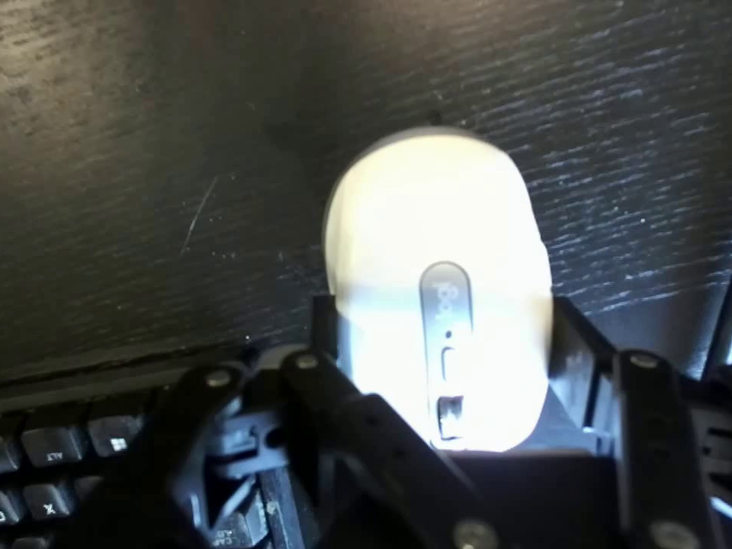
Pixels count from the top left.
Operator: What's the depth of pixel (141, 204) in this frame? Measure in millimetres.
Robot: 202 mm.
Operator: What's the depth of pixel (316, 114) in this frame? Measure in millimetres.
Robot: 192 mm.
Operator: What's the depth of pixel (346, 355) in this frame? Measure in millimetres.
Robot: 153 mm.
